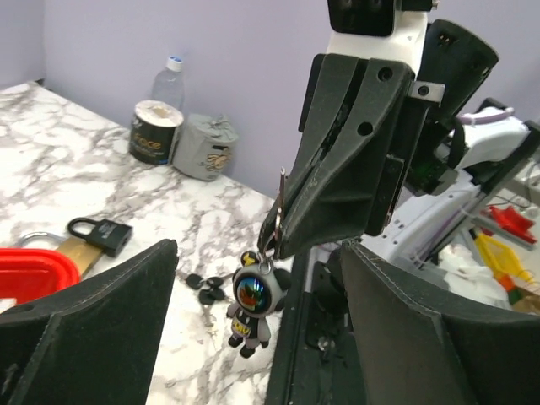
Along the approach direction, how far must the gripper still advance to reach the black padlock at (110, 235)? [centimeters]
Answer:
I'd say 20.6 cm.
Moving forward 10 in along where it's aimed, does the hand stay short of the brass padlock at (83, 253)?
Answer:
no
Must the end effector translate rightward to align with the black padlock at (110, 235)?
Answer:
no
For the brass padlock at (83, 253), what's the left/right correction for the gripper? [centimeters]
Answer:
Close to 26.4 cm left.
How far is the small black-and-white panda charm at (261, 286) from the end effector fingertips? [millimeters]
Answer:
Distance is 22 mm.
